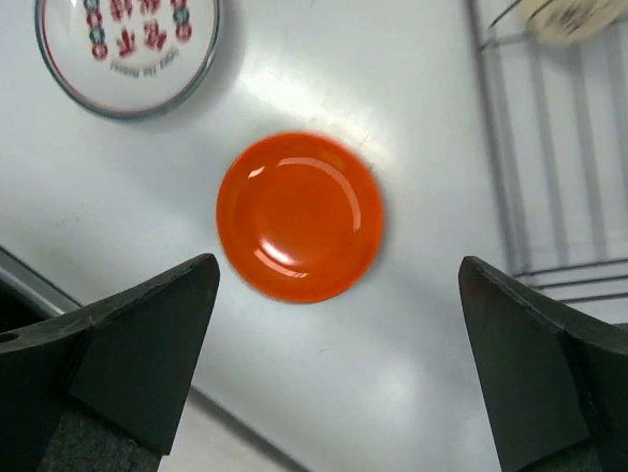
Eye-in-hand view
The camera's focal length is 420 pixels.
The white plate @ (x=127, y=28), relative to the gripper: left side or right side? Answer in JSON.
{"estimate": "left"}
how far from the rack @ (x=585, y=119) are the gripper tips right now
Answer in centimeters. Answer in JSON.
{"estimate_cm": 30}
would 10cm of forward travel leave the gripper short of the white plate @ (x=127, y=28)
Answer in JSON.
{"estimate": true}
